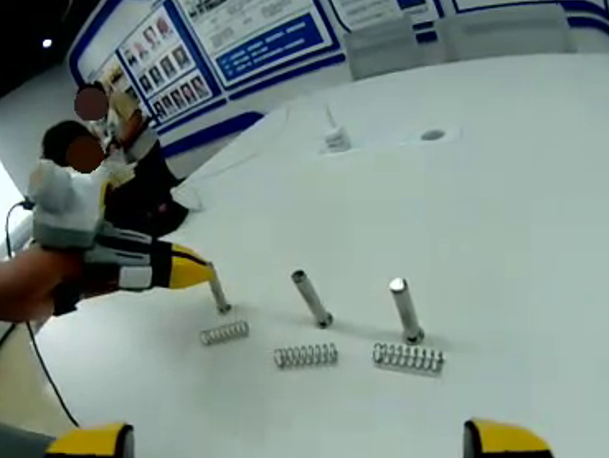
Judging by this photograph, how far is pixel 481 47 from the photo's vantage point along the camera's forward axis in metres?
0.841

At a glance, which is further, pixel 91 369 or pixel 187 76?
pixel 187 76

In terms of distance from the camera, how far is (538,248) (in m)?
0.254

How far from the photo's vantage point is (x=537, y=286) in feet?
0.739

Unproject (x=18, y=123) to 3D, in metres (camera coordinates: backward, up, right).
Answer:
(-3.169, 1.471, -3.603)

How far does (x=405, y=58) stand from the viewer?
175.2 cm

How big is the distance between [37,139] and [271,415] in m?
4.839

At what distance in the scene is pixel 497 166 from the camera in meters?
0.379

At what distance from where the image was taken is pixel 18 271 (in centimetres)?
22.1

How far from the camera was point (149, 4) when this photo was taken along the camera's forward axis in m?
2.487

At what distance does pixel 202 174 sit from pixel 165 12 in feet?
8.524

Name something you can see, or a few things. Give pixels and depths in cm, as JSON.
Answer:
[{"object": "springs", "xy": [304, 354], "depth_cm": 26.6}]

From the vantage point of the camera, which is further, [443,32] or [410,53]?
[410,53]

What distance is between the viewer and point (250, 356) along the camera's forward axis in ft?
0.969

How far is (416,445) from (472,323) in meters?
0.101

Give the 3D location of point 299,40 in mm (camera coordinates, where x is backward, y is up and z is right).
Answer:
(-2245, 1363, -31)

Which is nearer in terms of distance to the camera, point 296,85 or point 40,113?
point 296,85

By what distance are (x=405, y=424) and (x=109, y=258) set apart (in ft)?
0.873
